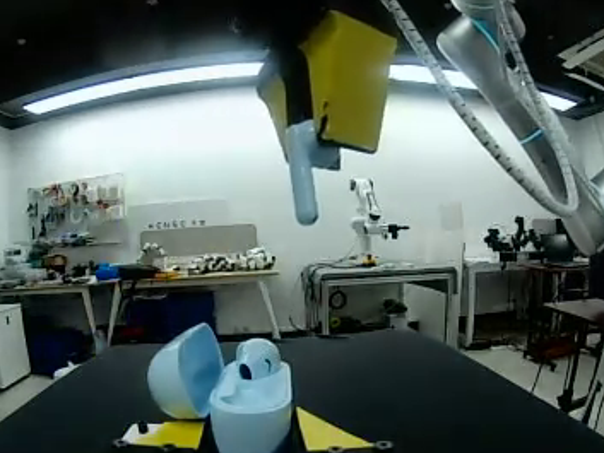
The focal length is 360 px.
**Question:** Compute the depth of the spot at (435, 115) in camera coordinates. No need to be exact. Say it as you would aloud.
**Answer:** Three hundred thirty-nine centimetres.

**Question:** Is the spot at (435, 170) or is the spot at (166, 35) the farther one from the camera?
**Answer:** The spot at (435, 170).

**Question:** Need depth of the spot at (202, 120) from the camera. No need to be exact. Say it as you would aloud.
**Answer:** Three hundred twenty-two centimetres.

**Question:** In three-dimensional space, how far apart are the spot at (166, 35) and the spot at (202, 120)? No need to be exact. Say it as you would aloud.
**Answer:** Ninety-two centimetres.

**Question:** If I'm looking through this camera, how far away is the spot at (36, 269)? No need to be exact. Say it as you would aloud.
**Answer:** Two hundred sixty-two centimetres.

**Question:** 100 centimetres: is the spot at (216, 69) farther than that from the camera? Answer yes or no.
**Answer:** Yes.

